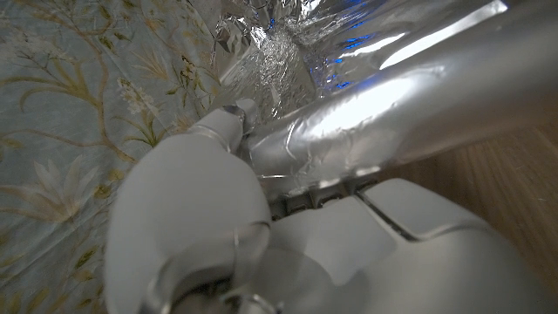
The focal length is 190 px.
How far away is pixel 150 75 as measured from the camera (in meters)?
0.532

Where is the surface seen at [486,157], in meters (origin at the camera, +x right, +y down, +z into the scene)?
(0.226, -0.004, 0.208)

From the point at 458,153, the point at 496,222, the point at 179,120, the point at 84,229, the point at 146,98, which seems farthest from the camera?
the point at 179,120

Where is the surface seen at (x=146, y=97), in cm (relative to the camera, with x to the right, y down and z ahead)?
(-33.6, -15.4, 50.4)

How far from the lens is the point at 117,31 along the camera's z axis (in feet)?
1.613

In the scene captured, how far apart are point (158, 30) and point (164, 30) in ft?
0.084

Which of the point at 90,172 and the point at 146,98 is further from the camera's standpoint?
the point at 146,98

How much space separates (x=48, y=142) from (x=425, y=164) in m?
0.594

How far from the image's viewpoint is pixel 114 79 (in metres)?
0.453

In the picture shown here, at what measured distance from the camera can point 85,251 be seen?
35.2cm

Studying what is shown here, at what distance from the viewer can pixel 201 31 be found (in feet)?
2.526

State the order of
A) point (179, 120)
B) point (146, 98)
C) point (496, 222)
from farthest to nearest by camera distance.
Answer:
point (179, 120)
point (146, 98)
point (496, 222)

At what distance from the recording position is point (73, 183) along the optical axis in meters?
0.352

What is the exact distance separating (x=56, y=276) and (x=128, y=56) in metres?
0.458

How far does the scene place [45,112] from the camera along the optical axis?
34.3cm

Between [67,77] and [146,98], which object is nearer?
[67,77]

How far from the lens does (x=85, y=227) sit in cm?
35.6

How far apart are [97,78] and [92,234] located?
0.994ft

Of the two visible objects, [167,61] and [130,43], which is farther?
[167,61]

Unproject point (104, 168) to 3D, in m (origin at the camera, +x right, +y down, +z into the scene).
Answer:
(-0.348, 0.013, 0.394)

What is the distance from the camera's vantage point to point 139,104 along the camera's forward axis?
48.5 centimetres

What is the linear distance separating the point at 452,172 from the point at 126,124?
23.51 inches

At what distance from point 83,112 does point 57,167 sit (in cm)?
10.9
